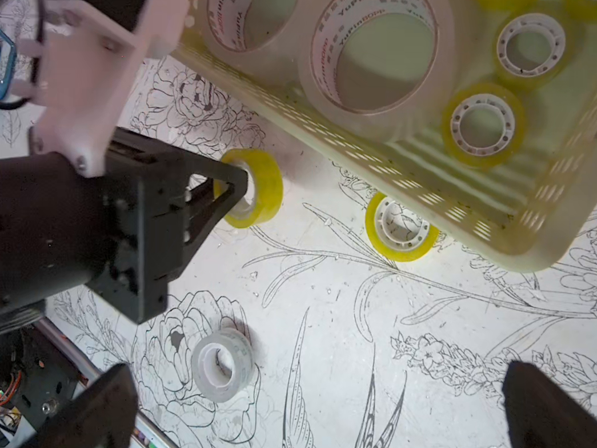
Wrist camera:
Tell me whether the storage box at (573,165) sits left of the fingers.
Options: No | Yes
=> No
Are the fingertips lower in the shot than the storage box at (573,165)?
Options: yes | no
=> yes
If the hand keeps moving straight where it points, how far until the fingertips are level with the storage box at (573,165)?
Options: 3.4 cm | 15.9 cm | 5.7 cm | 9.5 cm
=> 9.5 cm
